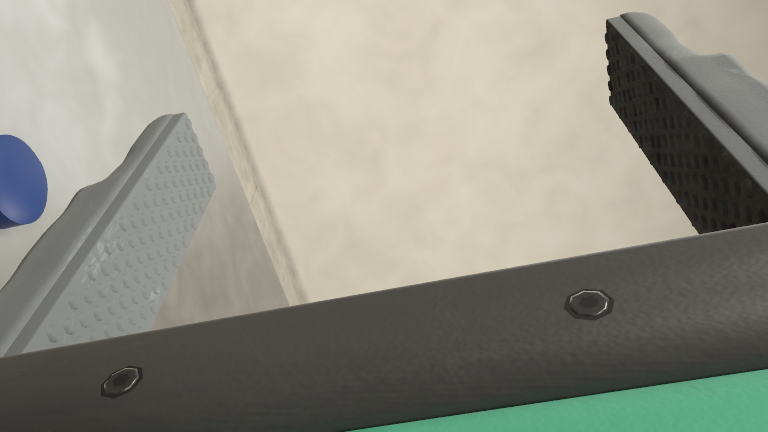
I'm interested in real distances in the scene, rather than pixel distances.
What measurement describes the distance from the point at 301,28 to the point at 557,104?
134.1cm

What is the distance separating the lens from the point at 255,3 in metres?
3.27

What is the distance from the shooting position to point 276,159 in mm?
3706

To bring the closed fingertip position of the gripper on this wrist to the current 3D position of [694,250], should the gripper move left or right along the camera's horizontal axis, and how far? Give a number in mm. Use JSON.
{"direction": "right", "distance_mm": 29}

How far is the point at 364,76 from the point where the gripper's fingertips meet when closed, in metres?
3.33

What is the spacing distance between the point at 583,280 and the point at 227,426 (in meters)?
0.04

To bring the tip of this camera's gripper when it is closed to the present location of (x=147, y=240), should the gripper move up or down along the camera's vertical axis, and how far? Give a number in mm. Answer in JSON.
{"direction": "down", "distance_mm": 34}

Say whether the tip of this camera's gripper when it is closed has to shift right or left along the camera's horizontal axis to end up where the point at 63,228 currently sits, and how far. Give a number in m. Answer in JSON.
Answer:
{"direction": "left", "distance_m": 0.068}

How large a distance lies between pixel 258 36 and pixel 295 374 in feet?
11.35

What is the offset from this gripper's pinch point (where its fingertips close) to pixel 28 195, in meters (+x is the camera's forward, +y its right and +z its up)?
(0.327, -0.268, -0.014)

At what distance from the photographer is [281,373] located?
0.230ft

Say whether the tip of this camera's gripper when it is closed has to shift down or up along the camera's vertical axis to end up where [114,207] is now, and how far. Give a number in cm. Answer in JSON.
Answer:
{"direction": "down", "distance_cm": 2.7}

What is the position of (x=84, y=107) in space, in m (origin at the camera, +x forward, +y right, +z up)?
(0.656, -0.286, 0.104)

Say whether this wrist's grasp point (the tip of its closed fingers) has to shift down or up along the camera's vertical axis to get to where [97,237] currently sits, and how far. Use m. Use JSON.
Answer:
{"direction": "down", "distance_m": 0.033}

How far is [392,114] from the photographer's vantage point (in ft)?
11.65

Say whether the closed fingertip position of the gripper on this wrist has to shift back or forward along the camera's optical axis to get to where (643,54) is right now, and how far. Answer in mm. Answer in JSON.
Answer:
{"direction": "back", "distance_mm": 38}

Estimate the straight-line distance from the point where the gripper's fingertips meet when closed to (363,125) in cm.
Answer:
343.6

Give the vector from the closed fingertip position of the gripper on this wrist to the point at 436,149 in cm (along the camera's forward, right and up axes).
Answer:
(346.6, 27.6, 32.5)

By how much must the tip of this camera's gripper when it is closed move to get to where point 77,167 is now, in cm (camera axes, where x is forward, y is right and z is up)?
(44.2, -28.3, 1.5)

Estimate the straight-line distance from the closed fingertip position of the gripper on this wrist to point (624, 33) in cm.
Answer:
5.9
